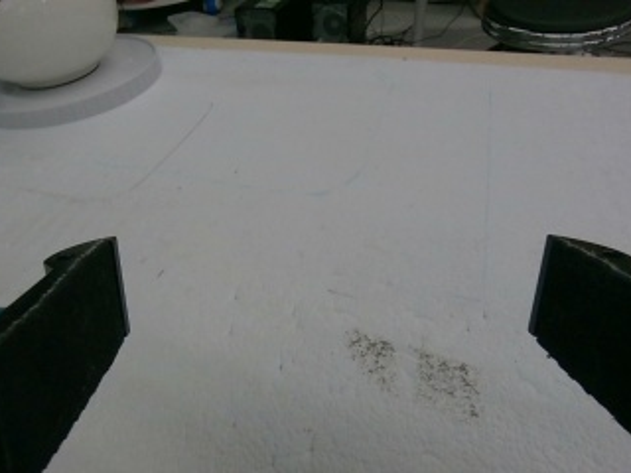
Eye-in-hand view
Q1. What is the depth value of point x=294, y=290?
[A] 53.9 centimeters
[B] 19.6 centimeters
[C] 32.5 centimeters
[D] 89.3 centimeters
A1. B

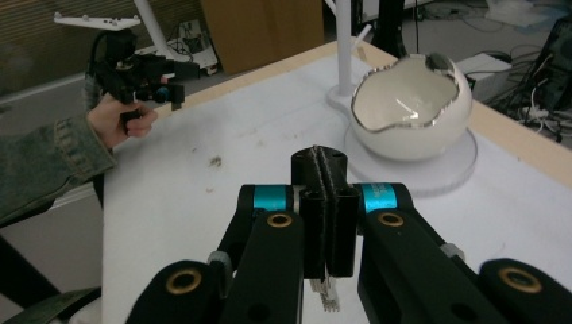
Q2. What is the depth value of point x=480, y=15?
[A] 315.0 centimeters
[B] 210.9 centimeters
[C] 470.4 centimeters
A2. B

